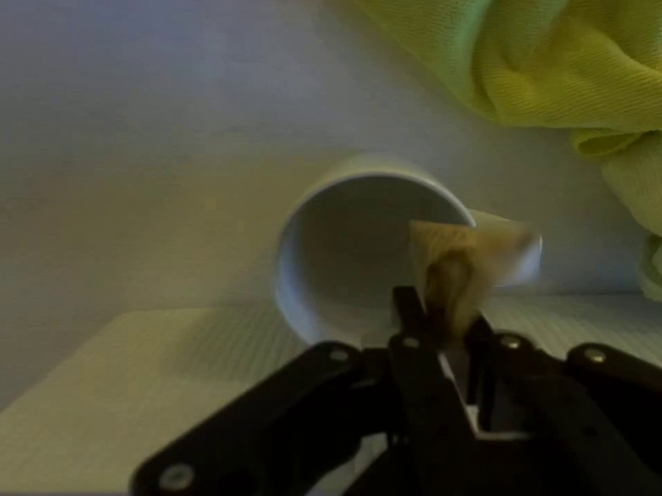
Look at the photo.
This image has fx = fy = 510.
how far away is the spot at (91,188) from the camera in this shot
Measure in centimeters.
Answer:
Roughly 29.9 cm.
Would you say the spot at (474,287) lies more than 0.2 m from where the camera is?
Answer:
no
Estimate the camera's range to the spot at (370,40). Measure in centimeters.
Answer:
I'd estimate 26.1 cm.
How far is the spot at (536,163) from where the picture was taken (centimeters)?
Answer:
About 27.6 cm from the camera.
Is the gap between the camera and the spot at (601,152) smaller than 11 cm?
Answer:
no
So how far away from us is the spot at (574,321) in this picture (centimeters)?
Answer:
I'd say 27.3 cm.
